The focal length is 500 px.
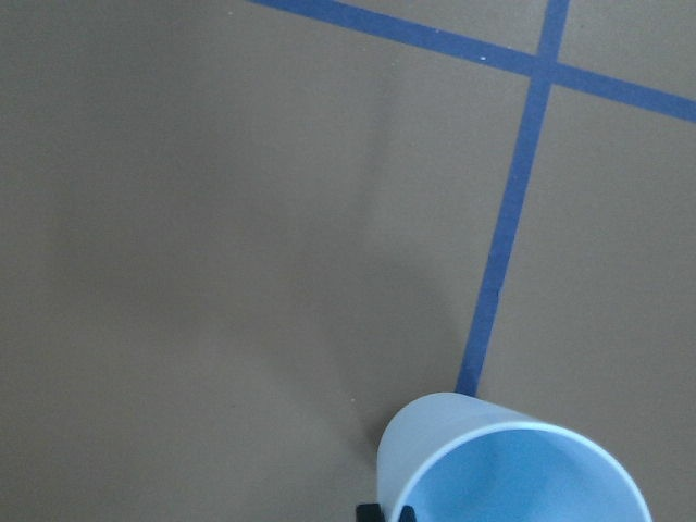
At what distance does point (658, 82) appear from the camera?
9.15 inches

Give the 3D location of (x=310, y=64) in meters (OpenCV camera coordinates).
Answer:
(-0.016, -0.086, 0.219)

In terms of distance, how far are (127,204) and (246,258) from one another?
54 millimetres

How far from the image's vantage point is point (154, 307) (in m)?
0.217

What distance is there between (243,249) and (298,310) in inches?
1.41

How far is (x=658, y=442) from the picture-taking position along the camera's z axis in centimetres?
23.8

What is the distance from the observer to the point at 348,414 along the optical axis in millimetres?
225

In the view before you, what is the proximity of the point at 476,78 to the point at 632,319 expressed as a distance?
132 millimetres

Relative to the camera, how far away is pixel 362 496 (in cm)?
22.7

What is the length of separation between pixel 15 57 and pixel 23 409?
14.8cm

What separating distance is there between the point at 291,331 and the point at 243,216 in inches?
2.13

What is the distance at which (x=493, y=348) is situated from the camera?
0.755 feet

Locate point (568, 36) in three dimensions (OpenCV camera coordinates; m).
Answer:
(0.100, -0.103, 0.228)

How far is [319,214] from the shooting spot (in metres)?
0.221

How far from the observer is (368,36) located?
22.1 cm

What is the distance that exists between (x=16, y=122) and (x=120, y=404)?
12.6cm

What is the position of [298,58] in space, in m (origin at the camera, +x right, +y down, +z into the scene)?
(-0.021, -0.089, 0.218)

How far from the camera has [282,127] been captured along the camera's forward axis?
0.219 m
